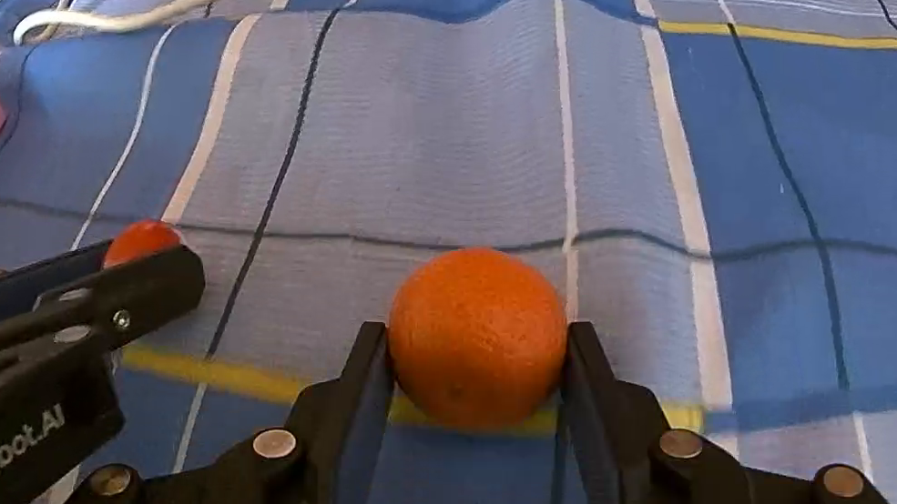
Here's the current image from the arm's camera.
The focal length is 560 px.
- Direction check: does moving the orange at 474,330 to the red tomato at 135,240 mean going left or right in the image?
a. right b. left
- b
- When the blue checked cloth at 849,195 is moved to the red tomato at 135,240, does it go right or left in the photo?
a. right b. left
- b
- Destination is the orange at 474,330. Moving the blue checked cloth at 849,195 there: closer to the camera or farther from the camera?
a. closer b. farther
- a
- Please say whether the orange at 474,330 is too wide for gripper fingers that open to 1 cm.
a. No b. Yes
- b
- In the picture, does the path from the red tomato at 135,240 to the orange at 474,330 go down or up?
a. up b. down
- b
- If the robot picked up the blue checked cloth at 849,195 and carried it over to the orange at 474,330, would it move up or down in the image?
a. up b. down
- b
